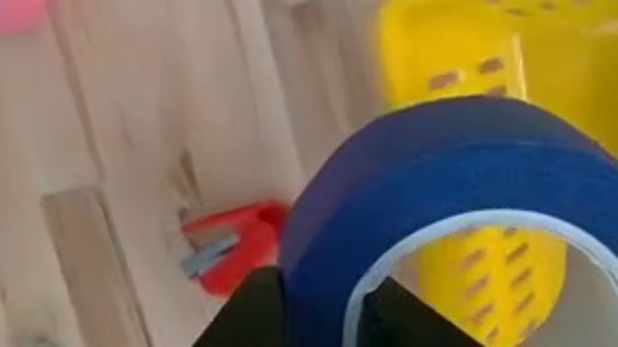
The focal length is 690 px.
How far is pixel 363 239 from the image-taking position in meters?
0.103

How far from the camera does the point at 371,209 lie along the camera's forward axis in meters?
0.102

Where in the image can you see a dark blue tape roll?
(501, 294)

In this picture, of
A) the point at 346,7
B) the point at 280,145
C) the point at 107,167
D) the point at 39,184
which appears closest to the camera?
the point at 346,7

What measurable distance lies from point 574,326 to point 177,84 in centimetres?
16.2

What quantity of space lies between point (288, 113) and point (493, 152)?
5.19 inches

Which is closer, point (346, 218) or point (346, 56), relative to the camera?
point (346, 218)

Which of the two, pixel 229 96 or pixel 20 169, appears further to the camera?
pixel 20 169

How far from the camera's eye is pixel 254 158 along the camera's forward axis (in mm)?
238

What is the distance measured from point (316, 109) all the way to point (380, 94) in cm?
2.3

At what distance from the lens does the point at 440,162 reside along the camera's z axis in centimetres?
10.2

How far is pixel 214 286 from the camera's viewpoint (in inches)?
9.86

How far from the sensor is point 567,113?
188mm

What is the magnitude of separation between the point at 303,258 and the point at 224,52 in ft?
0.478

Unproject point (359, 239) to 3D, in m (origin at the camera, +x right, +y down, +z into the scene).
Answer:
(0.007, 0.010, 0.103)

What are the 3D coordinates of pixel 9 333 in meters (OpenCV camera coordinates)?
(-0.149, 0.080, 0.331)

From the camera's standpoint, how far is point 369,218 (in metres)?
0.103

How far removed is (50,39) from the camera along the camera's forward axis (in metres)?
0.271
